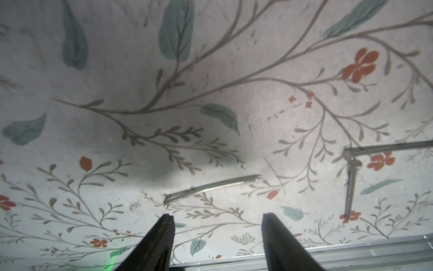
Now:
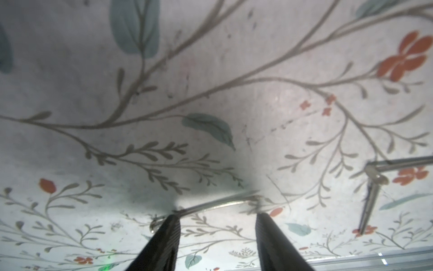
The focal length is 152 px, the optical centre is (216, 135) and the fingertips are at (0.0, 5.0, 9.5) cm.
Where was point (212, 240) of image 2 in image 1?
[216, 223]
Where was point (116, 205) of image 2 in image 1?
[138, 184]
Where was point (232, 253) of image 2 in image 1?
[233, 238]
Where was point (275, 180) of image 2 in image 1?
[271, 163]
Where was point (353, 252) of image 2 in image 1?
[343, 241]
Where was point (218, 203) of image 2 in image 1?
[224, 184]
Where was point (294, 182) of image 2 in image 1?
[286, 165]
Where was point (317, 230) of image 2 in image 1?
[309, 214]
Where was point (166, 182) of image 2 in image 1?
[182, 162]
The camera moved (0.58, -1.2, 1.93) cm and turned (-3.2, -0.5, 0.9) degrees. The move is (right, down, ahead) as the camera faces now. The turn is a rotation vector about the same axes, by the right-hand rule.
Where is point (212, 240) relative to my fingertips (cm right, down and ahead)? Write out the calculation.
Same point in image 1: (216, 223)
Lens distortion: small
Corrected for the turn = (216, 223) rotated by (3.2, 0.5, -0.9) degrees = (219, 212)
Shift in y = 212 - 240 = -28 px
Pixels from centre = 212 - 135 = 77 px
Depth = (focal length × move down - pixels from centre × move ahead) / shift = (152 × (-1.2) - 77 × 1.93) / (-28) = (-182.4 - 148.61) / (-28) = -331.01 / (-28) = 11.8 cm
Right of the camera ≈ -0.3 cm
Down from the camera ≈ 7.6 cm
From the fingertips = (right, down, depth) - fingertips = (-0.3, 7.6, 11.8) - (0.0, 5.0, 9.5) = (-0.3, 2.6, 2.3) cm
Would closing now pinch that exact spot? no
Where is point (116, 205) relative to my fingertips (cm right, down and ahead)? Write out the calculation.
Same point in image 1: (138, 184)
Lens distortion: small
Corrected for the turn = (138, 184) rotated by (3.2, 0.5, -0.9) degrees = (142, 176)
Shift in y = 176 - 205 = -29 px
Pixels from centre = 176 - 135 = 41 px
Depth = (focal length × move down - pixels from centre × move ahead) / shift = (152 × (-1.2) - 41 × 1.93) / (-29) = (-182.4 - 79.13) / (-29) = -261.53 / (-29) = 9.0 cm
Right of the camera ≈ -5.9 cm
Down from the camera ≈ 3.9 cm
From the fingertips = (right, down, depth) - fingertips = (-5.9, 3.9, 9.0) - (0.0, 5.0, 9.5) = (-5.9, -1.1, -0.5) cm
Would closing now pinch that exact spot? no
